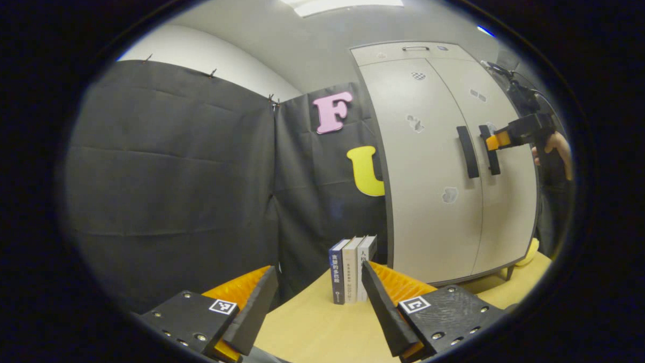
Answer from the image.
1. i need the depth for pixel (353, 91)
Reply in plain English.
Estimated at 105.3 cm.
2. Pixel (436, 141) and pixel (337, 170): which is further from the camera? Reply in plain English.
pixel (337, 170)
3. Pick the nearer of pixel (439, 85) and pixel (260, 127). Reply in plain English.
Pixel (439, 85) is nearer the lens.
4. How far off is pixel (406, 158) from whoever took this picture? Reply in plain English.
Estimated at 40.7 cm.
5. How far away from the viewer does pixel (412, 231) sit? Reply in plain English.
Depth: 39.3 cm.
